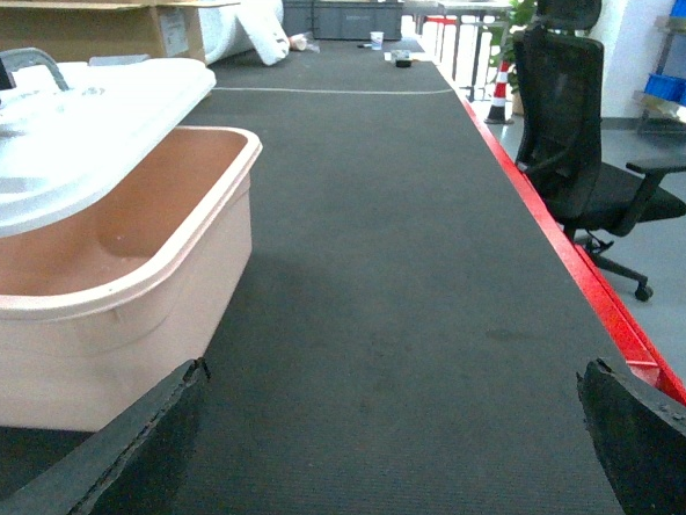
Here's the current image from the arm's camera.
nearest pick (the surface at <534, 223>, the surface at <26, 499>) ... The surface at <26, 499>
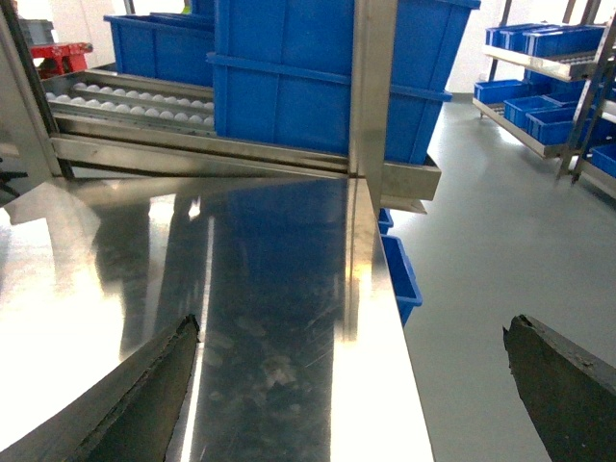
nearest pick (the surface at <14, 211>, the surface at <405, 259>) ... The surface at <14, 211>
